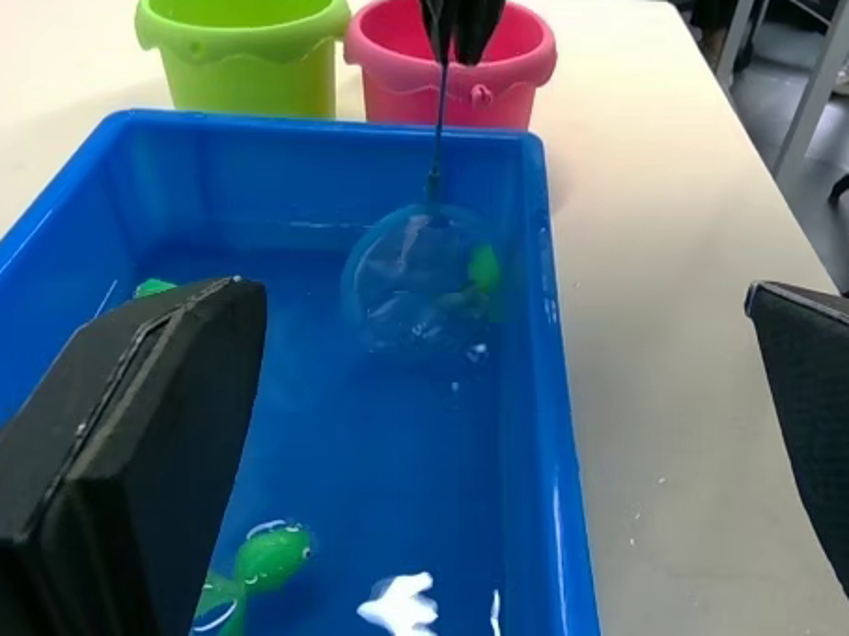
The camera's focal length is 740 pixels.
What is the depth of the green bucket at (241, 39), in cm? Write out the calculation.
Actual size ≈ 10.7 cm
Opposite edges: (137, 30), (334, 48)
Size in the image = √((334 - 137)² + (48 - 30)²) = 198 px
Distance = focal length × actual size / size in the image = 740 × 10.7 / 198 = 40.0 cm
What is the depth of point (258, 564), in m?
0.215
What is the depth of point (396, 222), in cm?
31.5
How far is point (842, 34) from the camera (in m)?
1.175
